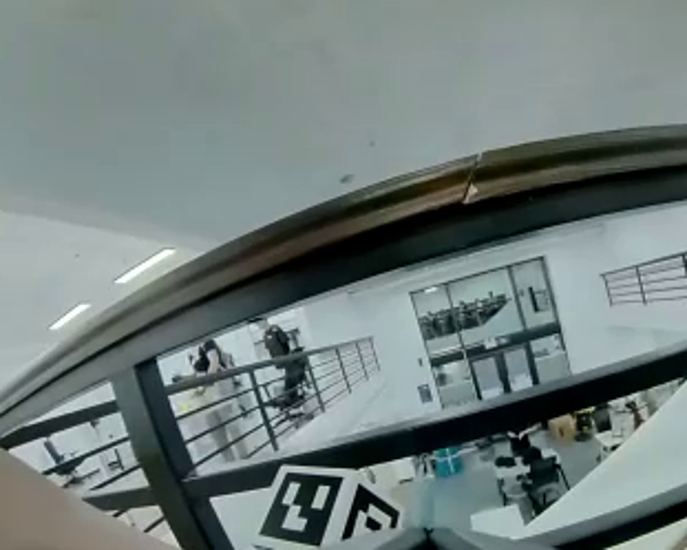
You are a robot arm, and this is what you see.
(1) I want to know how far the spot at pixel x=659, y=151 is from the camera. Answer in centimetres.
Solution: 24.1
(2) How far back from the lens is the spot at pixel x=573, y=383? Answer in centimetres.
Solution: 25.7
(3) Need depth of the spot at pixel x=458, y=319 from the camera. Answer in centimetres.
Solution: 686.5
